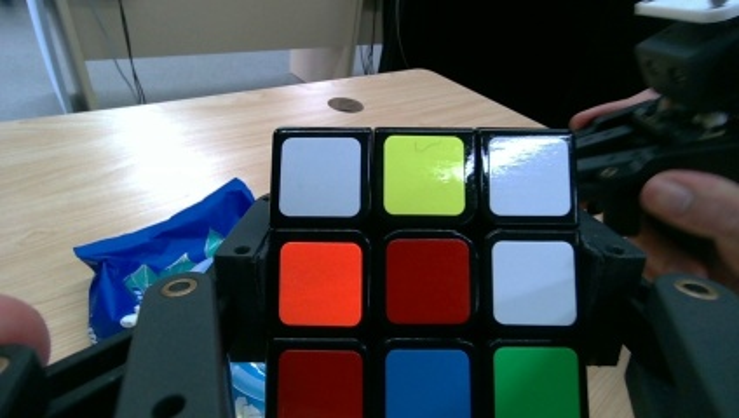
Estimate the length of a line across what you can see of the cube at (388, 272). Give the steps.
True size ≈ 6.1 cm
Edges: (267, 272), (577, 272)
Size in pixels = 577 − 267 = 310 px
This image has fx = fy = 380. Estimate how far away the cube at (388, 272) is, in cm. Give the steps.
Depth = focal length × true size / size in pixels = 380 × 6.1 / 310 = 7.5 cm
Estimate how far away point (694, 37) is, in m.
0.156
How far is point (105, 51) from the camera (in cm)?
128.5
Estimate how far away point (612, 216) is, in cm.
19.0
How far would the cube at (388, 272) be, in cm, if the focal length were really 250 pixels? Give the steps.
Depth = focal length × true size / size in pixels = 250 × 6.1 / 310 = 4.9 cm
